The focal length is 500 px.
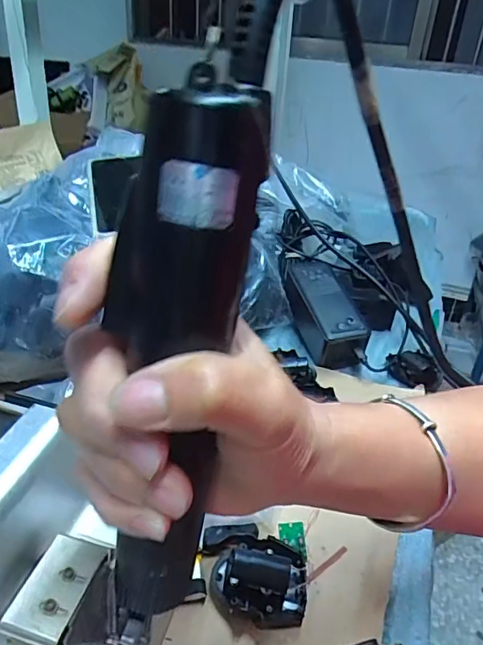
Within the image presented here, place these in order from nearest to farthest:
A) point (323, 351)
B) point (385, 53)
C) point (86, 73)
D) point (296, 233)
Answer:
point (323, 351), point (296, 233), point (385, 53), point (86, 73)

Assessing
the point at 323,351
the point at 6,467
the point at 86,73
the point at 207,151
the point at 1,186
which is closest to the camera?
the point at 207,151

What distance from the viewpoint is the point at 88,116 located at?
2093 mm

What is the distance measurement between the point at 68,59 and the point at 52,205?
7.788 feet

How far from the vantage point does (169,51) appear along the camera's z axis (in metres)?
2.173

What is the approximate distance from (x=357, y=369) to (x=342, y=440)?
324 mm

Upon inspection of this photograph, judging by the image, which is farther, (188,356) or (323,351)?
(323,351)

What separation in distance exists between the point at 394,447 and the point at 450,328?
1.953m

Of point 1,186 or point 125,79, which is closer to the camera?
point 1,186

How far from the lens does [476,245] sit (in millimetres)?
1783

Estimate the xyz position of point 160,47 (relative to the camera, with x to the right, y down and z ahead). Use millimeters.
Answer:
(-349, -1185, 2157)

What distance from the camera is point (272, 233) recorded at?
67.4 centimetres

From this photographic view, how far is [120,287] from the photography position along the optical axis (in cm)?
16.2

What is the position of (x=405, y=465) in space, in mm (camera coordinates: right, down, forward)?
(78, 68, 234)

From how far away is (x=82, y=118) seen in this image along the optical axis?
6.717 feet

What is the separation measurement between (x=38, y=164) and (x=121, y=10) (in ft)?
5.431

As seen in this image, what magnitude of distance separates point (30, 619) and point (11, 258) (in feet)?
0.978

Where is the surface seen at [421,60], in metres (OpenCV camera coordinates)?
(0.613, -0.889, 1.694)

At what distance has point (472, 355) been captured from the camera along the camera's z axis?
182.4 centimetres

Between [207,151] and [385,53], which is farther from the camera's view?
[385,53]

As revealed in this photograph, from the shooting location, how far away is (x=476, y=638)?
3.280 feet

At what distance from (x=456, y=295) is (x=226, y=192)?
80.56 inches

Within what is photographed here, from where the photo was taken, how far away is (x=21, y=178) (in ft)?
2.940
